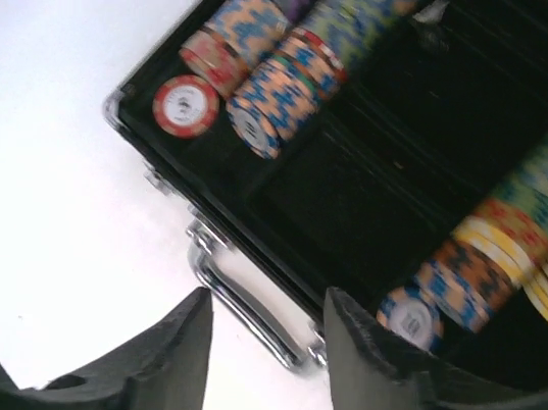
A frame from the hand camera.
What's the along-axis gap between the gripper tips and the poker chip at pixel 187,97?
A: 0.160 m B: 0.232 m
A: 0.160 m

Does the poker chip at pixel 187,97 lie left or right of the jaws?
A: left B: right
A: left

